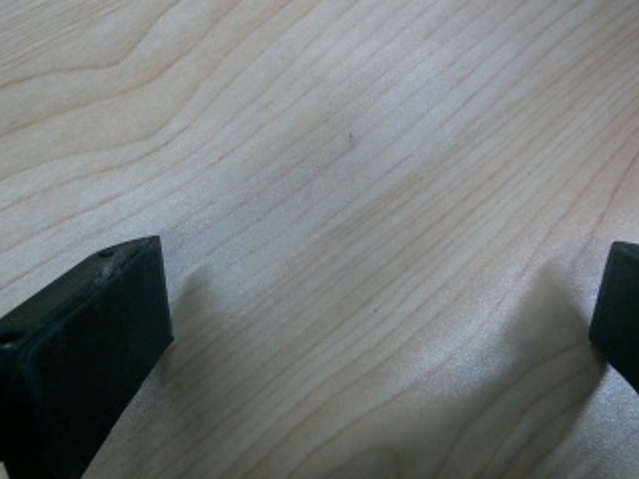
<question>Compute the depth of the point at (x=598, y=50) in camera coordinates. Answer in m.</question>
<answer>I'd estimate 0.113 meters.</answer>
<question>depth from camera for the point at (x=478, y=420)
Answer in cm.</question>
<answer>Looks like 8.9 centimeters.</answer>
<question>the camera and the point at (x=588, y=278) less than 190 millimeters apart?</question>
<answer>Yes.</answer>
